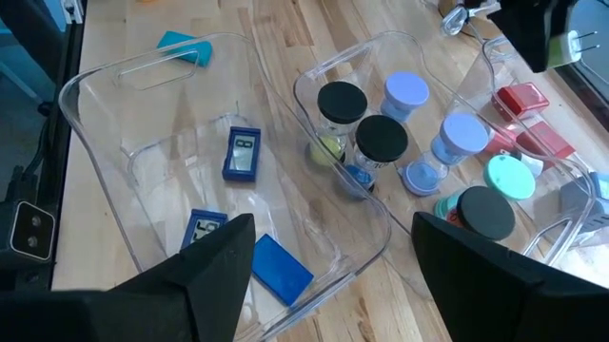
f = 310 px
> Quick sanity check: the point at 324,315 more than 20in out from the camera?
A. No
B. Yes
A
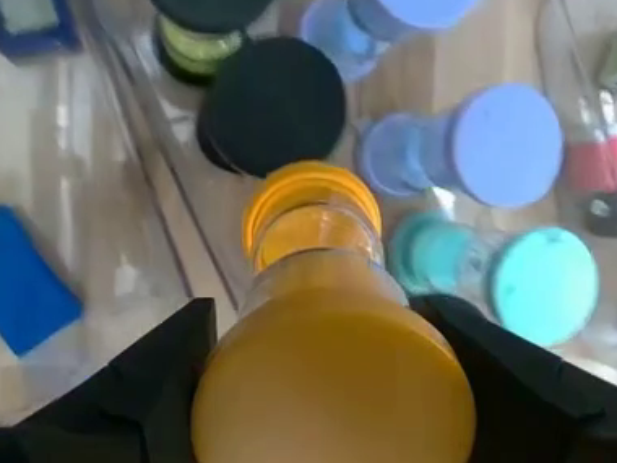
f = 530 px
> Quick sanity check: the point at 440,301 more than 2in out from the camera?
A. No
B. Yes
B
